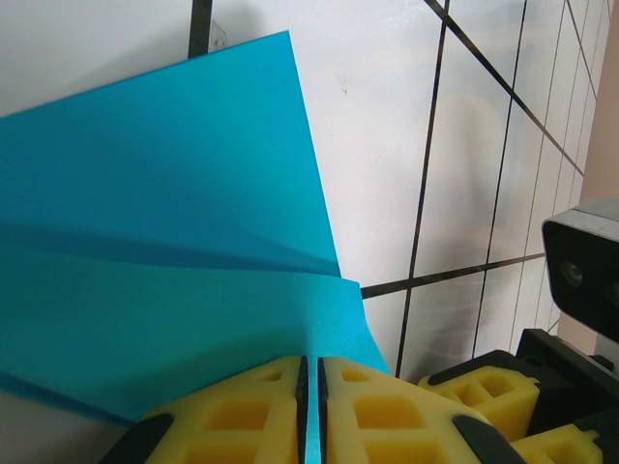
Prompt: Check which of pixel (397,113) and pixel (229,428) is farther from the camera. Answer in a sentence.
Response: In terms of distance to the camera, between pixel (397,113) and pixel (229,428) the larger belongs to pixel (397,113).

Prompt: What is the distance between the camera and pixel (147,141)? Answer in a sentence.
Response: Judging by eye, pixel (147,141) is 2.5in from the camera.

Prompt: How far apart are pixel (381,418) and pixel (314,47) in real space, point to point? Answer in a sentence.
Response: Taking depth into account, pixel (381,418) and pixel (314,47) are 3.2in apart.

Prompt: Depth reading at pixel (381,418)? Answer in a sentence.
Response: The picture puts pixel (381,418) at a depth of 2.8in.

Prompt: I need the actual distance from pixel (164,47) to pixel (229,428), not the on-screen one. Answer in a sentence.
Response: The Euclidean distance from pixel (164,47) to pixel (229,428) measures 2.7in.

Prompt: How distant is pixel (397,113) from pixel (120,336)? Answer in a sentence.
Response: Between pixel (120,336) and pixel (397,113), the distance is 4.0in.

Prompt: Give the depth of pixel (164,47) relative to the camera. Answer in a sentence.
Response: The camera sees pixel (164,47) at a depth of 2.5in.

Prompt: What's the range from the camera to pixel (314,47)? Answer in a sentence.
Response: Pixel (314,47) has a depth from the camera of 3.6in.

